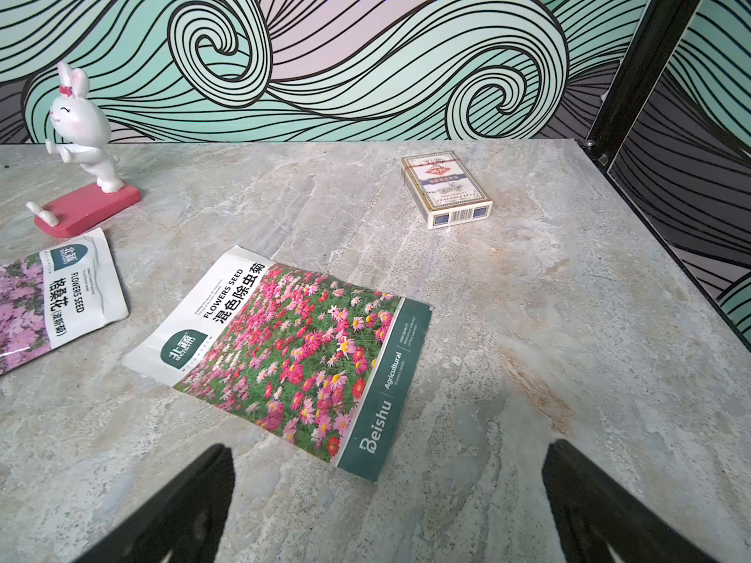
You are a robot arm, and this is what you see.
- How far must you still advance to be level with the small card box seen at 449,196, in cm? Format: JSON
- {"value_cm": 23.0}
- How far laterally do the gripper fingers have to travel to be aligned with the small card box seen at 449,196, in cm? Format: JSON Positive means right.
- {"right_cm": 6.1}
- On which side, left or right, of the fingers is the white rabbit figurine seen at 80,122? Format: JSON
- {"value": "left"}
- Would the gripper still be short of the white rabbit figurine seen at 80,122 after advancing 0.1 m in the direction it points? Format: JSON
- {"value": true}
